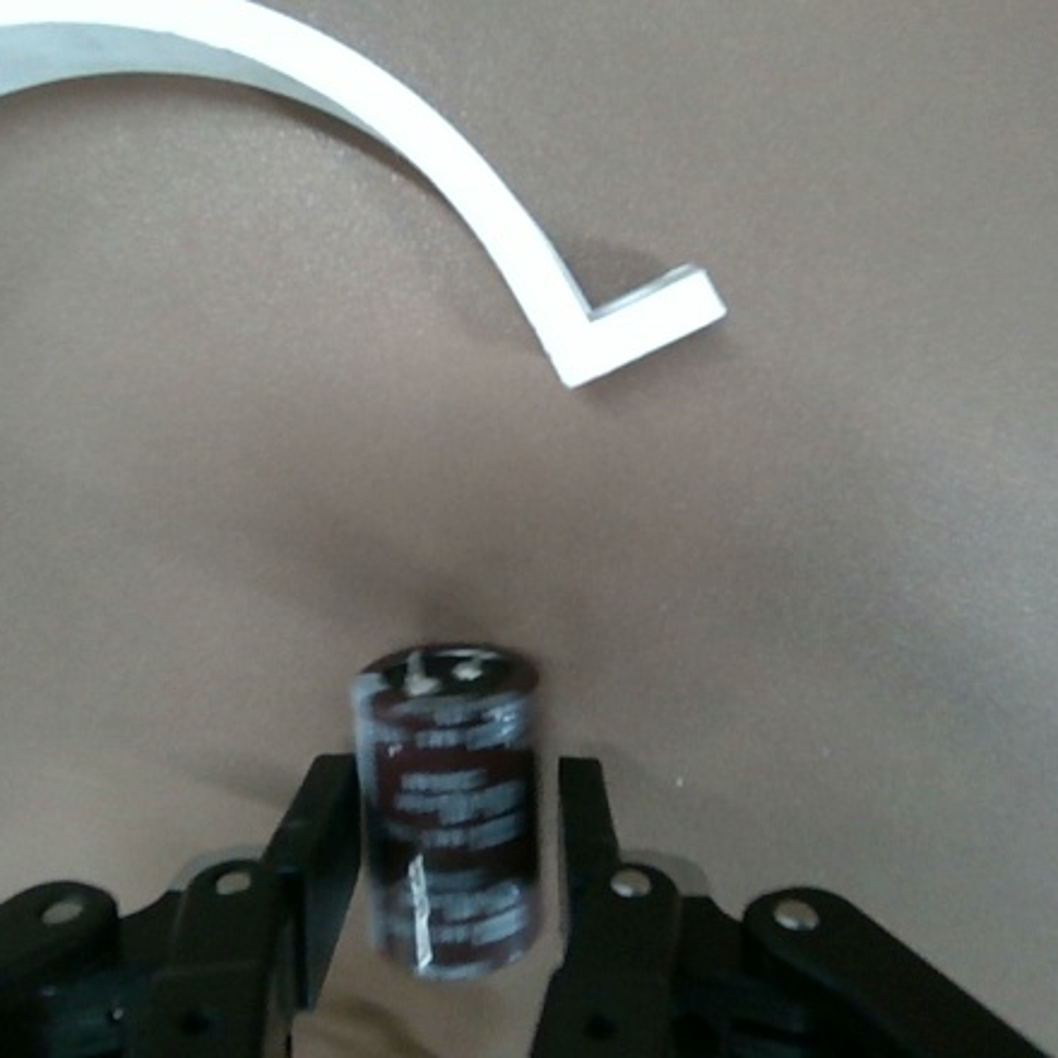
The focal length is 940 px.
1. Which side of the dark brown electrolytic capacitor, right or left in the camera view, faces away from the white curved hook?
right
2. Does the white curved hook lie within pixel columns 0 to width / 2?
yes
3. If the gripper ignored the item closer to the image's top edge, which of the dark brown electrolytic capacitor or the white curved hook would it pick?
the dark brown electrolytic capacitor
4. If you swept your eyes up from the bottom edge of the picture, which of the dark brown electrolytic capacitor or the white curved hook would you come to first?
the dark brown electrolytic capacitor
